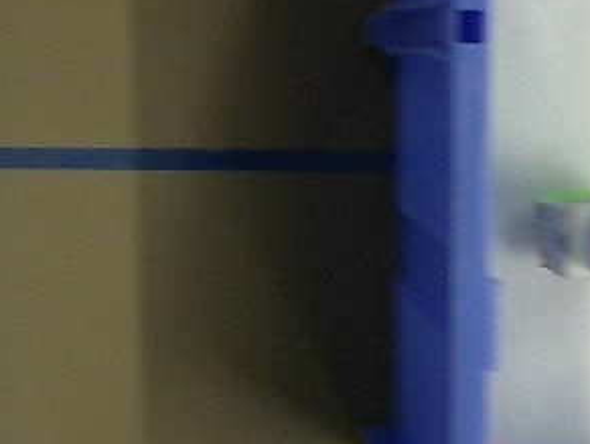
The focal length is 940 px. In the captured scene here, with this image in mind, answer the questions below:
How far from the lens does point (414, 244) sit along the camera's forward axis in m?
0.414

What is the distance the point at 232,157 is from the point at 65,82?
8.2 cm

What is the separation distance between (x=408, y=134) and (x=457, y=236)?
0.329 feet

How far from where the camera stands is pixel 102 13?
0.404m

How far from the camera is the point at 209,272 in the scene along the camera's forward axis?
43.5cm

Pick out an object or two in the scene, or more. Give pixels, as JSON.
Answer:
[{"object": "blue bin", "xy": [438, 260]}]

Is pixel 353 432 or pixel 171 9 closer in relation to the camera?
pixel 171 9

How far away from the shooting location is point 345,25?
16.56 inches

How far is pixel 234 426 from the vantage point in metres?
0.452

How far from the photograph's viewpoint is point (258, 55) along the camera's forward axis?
16.45 inches

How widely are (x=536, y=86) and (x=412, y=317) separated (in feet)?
0.393

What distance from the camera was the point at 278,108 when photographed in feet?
1.391

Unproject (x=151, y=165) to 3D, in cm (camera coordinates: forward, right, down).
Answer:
(42.1, -6.5, -2.6)

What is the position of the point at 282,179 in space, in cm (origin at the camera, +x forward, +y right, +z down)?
(43.1, -0.6, -2.0)

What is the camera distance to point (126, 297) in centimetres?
43.2

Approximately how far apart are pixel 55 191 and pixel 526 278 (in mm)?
221

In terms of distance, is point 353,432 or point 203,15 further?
point 353,432
